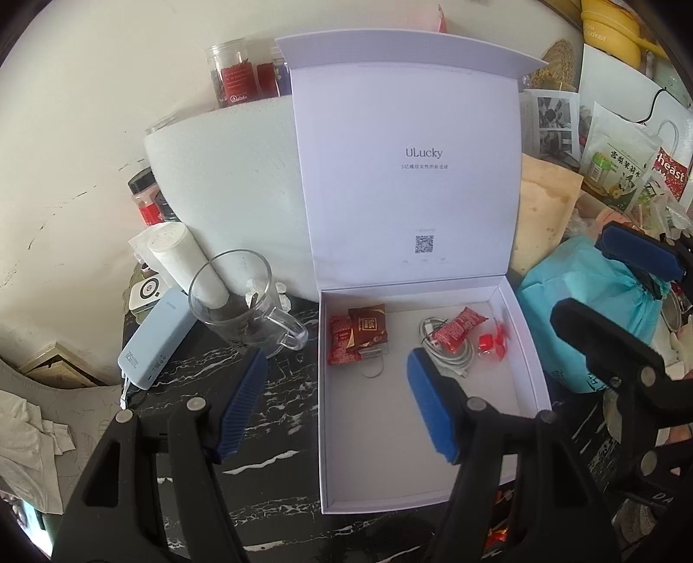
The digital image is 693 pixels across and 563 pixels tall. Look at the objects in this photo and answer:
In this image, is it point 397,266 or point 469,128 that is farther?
point 397,266

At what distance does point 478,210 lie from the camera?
9.29 inches

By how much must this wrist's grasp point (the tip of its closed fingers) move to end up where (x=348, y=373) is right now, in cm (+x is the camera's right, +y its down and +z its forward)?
(1.3, 6.9, 14.9)

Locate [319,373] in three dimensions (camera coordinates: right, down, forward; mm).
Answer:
(-16, 86, 229)

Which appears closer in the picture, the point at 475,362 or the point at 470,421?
the point at 470,421

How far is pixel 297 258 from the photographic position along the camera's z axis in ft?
0.939

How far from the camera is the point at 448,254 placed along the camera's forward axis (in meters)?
0.261

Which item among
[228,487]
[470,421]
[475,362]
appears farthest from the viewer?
[475,362]

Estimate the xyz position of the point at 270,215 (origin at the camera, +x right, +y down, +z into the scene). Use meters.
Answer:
(-0.066, -0.063, 0.253)

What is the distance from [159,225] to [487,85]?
40.5 cm

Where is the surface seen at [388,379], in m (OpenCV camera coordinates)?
(0.055, 0.109, 0.271)

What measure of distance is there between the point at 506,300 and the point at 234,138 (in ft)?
1.115

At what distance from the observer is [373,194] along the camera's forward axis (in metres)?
0.233

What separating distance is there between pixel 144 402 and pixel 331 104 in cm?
41.8

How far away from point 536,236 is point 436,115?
0.577ft

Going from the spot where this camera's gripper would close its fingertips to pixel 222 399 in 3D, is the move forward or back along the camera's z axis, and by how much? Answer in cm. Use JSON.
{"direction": "back", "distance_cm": 5.7}

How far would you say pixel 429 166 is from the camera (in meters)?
0.218

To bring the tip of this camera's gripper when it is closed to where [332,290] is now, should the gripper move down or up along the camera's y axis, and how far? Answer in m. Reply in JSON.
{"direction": "up", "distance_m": 0.022}

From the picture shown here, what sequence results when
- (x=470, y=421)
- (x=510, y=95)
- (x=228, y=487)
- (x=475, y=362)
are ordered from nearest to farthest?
(x=470, y=421) < (x=510, y=95) < (x=228, y=487) < (x=475, y=362)

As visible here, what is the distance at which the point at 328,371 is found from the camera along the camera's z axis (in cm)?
26.5

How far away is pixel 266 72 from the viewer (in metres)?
0.267

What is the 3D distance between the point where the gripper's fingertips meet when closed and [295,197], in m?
0.161

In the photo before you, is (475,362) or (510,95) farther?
(475,362)

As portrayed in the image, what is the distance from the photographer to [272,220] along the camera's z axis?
10.13 inches

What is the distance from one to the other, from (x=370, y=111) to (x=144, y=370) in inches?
15.49

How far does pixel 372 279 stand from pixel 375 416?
0.477ft

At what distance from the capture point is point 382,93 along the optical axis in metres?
0.188
